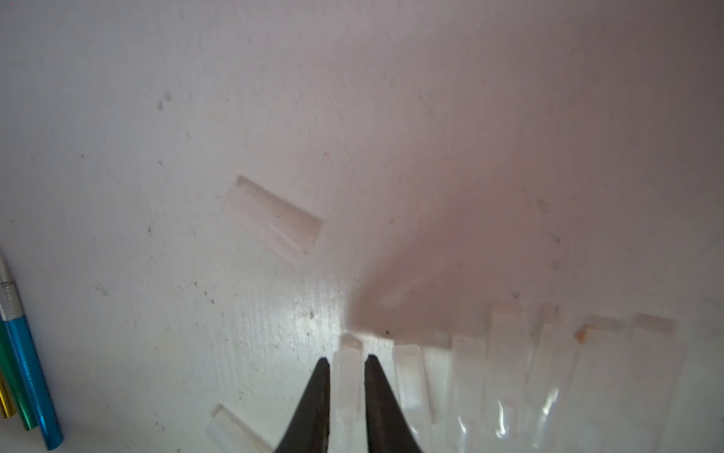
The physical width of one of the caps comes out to 2 cm.
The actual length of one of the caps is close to 4 cm.
